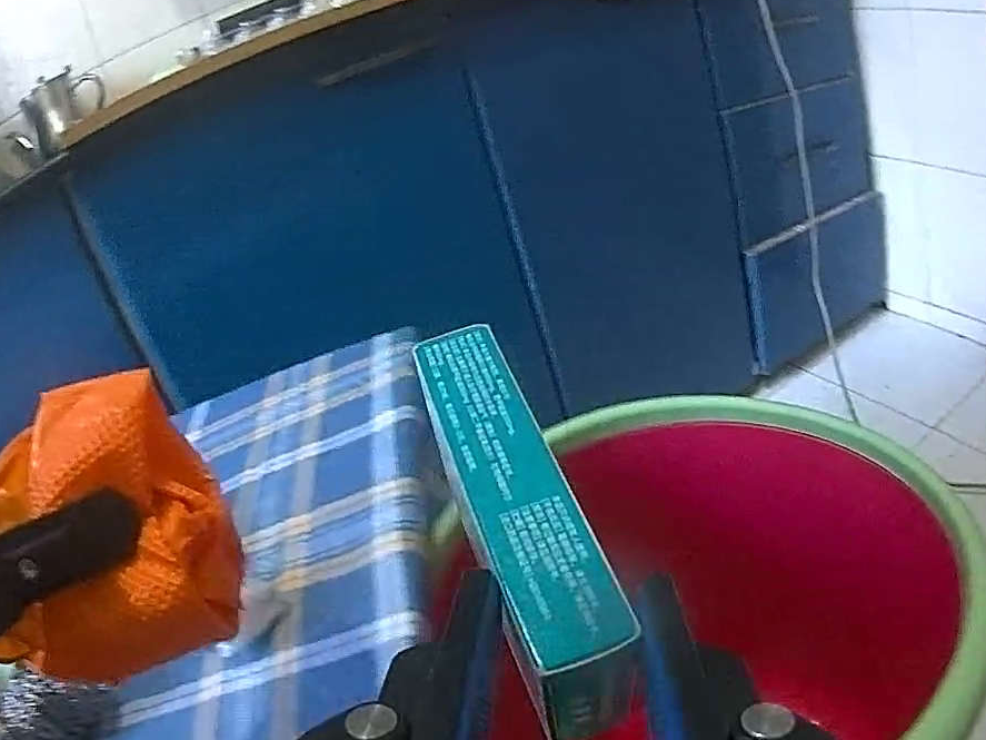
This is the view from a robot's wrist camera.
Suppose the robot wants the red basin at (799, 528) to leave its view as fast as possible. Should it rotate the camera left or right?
left
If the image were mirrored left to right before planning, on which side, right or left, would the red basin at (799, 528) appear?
left
